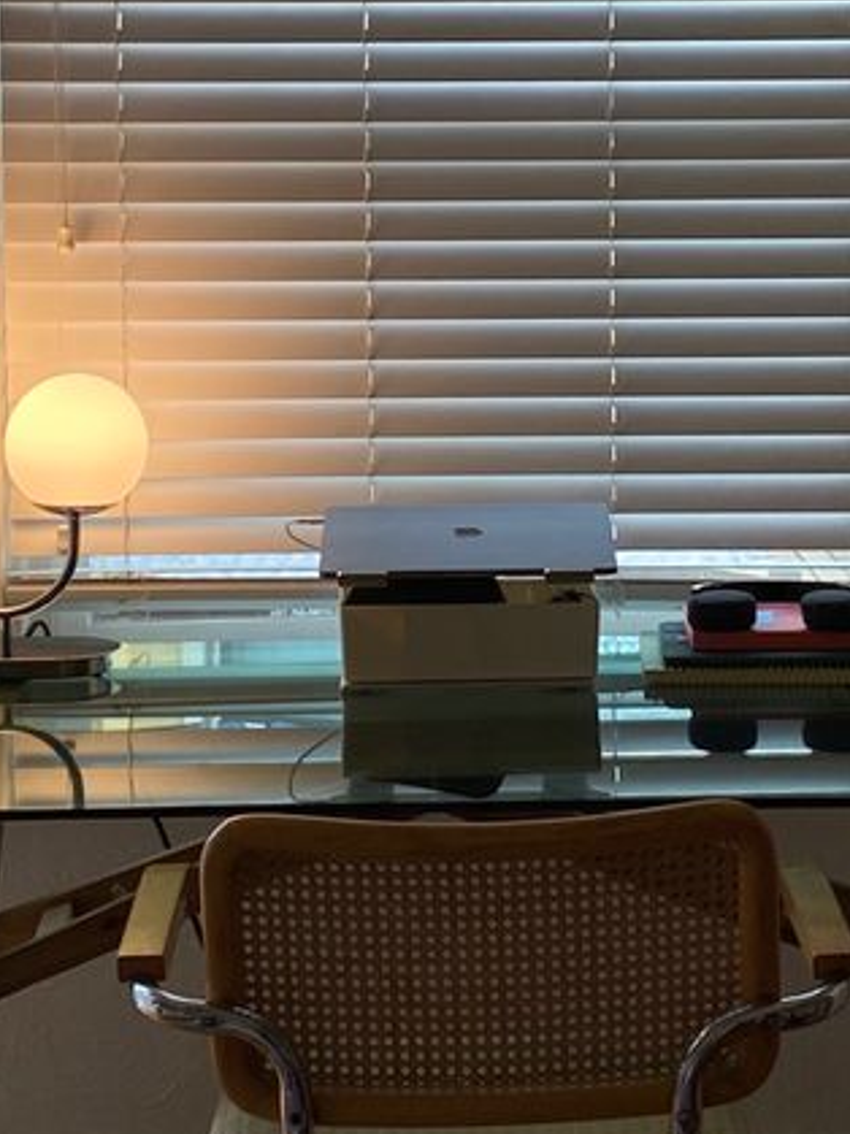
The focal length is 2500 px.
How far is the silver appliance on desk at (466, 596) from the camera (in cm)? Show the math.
Edge pixels: (321, 577), (616, 569)
True size ≈ 28.6 cm
Apparent size = √((616 − 321)² + (577 − 569)²) = 295 px
Distance from the camera = focal length × true size / apparent size = 2500 × 28.6 / 295 = 242.4 cm
